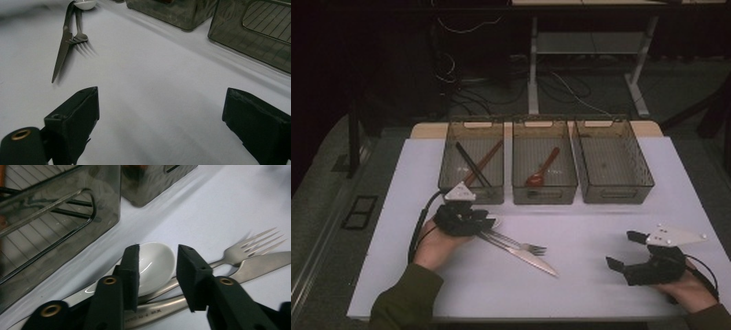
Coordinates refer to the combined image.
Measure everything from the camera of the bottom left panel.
Q: From the camera's point of view, is the steel fork seen at (253, 245) more than 0.3 m away? Answer yes or no.
A: No.
Q: Between the white spoon seen at (154, 263) and the knife seen at (267, 263), which is nearer the lens?
A: The white spoon.
Q: Say the depth of the point at (22, 190). Answer in m. No need to be exact.
A: 0.07 m.
Q: The point at (211, 291) — depth in m? No need to be exact.
A: 0.07 m.
